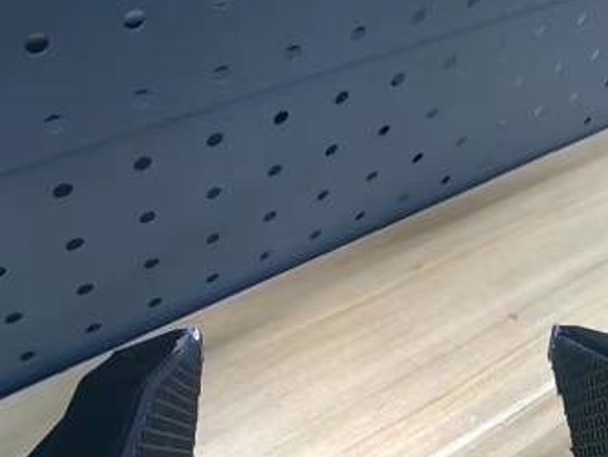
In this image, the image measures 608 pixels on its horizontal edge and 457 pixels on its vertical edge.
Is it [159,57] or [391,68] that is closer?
[159,57]

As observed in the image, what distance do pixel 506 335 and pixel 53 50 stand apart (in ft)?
0.67

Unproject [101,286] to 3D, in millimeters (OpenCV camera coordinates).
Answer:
(-68, 20, 245)

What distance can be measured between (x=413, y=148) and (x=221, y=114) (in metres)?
0.10

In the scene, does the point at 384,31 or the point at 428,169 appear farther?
the point at 428,169

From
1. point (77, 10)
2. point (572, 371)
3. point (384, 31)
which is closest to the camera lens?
point (572, 371)

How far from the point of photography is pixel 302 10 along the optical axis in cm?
20.6

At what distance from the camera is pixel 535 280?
312 millimetres

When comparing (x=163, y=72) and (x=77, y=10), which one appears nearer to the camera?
(x=77, y=10)

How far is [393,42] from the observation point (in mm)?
238

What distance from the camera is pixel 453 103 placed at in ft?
0.94

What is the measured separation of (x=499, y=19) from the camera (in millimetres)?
261

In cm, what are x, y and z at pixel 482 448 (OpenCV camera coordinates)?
(6.6, 8.1, 25.8)

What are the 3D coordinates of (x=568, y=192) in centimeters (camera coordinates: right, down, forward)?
(13.0, -1.7, 35.1)

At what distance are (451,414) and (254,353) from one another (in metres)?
0.08

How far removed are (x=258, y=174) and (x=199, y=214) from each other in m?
0.02

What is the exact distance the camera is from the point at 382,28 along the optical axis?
0.23 m

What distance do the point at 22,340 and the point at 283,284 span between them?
10.3 cm

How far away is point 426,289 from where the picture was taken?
303 mm

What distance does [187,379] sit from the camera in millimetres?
96

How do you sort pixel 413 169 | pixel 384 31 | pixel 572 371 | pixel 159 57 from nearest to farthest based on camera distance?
pixel 572 371, pixel 159 57, pixel 384 31, pixel 413 169

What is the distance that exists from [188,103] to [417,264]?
0.14 metres

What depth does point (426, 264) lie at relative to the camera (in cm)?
31.2
